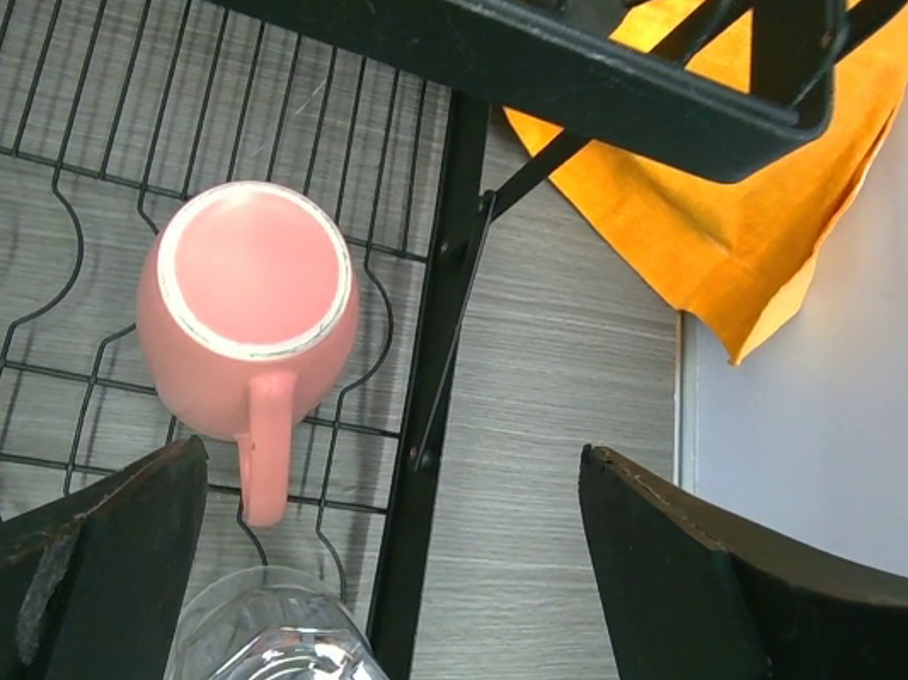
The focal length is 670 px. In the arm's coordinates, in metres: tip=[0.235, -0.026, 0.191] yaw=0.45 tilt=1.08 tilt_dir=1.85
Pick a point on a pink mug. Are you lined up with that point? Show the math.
Pink mug: pixel (247, 316)
Spot straight below the gripper: (287, 482)
Gap right in the image ≈ -0.030 m
Gap up in the image ≈ 0.044 m
Image right, in the arm's axes = (cos(yaw), sin(yaw)) = (cos(0.45), sin(0.45)) = (0.900, 0.435)
Image up, in the arm's axes = (-sin(yaw), cos(yaw)) = (-0.435, 0.900)
Move = gap right × image right + gap up × image up = -0.030 × (0.900, 0.435) + 0.044 × (-0.435, 0.900) = (-0.046, 0.027) m
Target = tip + move = (0.235, -0.026) + (-0.046, 0.027) = (0.189, 0.001) m
Length of the move = √((-0.046)² + 0.027²) = 0.053 m
Lined up (within 0.02 m)? 0.053 ≥ 0.02, so no
